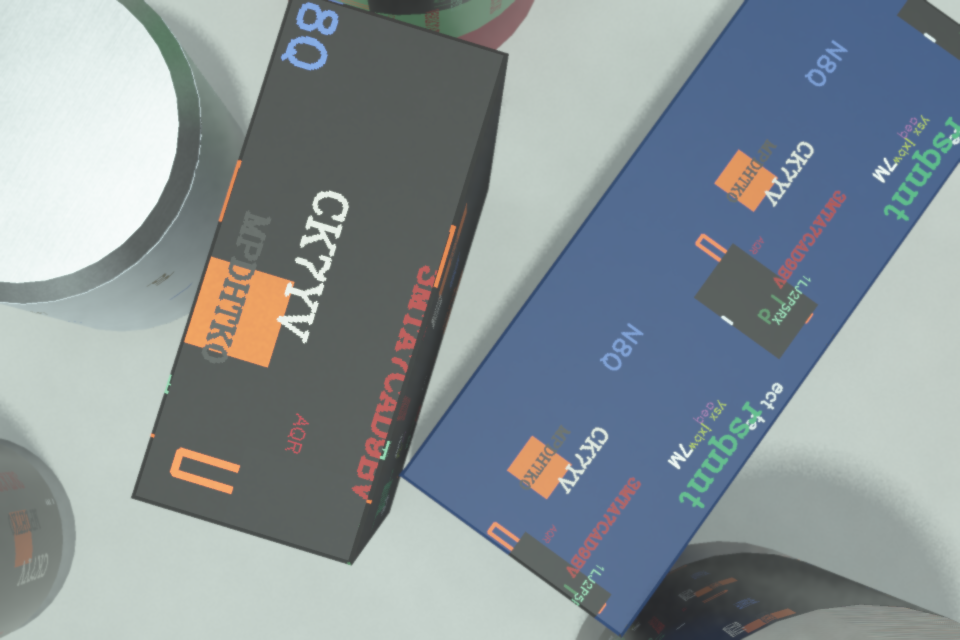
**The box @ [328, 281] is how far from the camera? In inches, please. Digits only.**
10.9

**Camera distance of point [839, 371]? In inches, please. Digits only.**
17.5

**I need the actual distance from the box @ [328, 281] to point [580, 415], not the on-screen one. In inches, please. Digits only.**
3.7

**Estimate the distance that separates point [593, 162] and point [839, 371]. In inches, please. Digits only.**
3.5

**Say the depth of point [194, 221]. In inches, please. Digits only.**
14.1

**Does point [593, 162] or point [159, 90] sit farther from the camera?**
point [593, 162]

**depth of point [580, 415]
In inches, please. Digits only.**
13.9

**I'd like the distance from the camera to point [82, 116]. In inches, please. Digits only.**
13.2

